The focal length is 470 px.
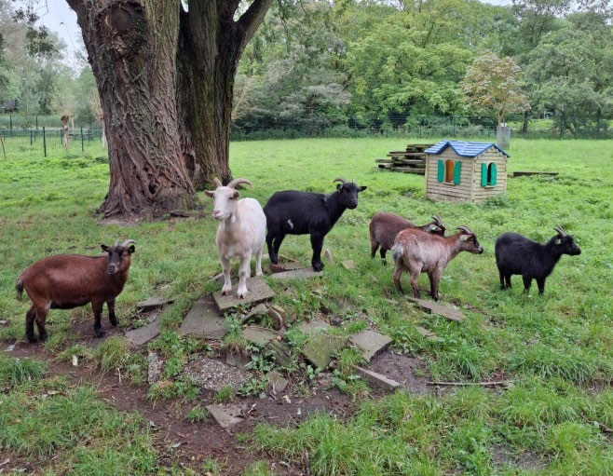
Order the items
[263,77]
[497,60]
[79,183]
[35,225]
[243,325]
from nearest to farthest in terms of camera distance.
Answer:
[243,325] → [35,225] → [79,183] → [497,60] → [263,77]

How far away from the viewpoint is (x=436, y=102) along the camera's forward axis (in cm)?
3838

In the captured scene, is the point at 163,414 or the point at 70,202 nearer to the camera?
the point at 163,414

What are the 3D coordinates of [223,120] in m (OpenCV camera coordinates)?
(-2.26, -3.18, 12.69)

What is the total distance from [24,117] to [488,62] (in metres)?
41.3

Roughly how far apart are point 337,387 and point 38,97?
5770cm

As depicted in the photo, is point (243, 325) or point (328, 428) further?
point (243, 325)

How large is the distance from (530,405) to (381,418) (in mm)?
1251

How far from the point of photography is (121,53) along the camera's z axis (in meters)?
8.56

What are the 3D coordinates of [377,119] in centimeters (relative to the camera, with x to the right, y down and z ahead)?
(623, -1034, 4091)

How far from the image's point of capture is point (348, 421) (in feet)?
12.5

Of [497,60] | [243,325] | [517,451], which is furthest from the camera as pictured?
[497,60]

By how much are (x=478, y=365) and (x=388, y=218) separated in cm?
305

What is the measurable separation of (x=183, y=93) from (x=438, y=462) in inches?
419

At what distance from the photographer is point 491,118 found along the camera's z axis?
121 ft

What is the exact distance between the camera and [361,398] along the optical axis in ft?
13.5

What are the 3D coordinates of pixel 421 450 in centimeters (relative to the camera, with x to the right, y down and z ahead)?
(84, 156, 343)

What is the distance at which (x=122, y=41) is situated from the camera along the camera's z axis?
851 cm

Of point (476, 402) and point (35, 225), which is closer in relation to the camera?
point (476, 402)

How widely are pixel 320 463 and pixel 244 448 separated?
0.61 m

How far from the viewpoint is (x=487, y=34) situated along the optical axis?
4666 cm

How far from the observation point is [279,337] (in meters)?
4.73

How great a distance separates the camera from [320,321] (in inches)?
204
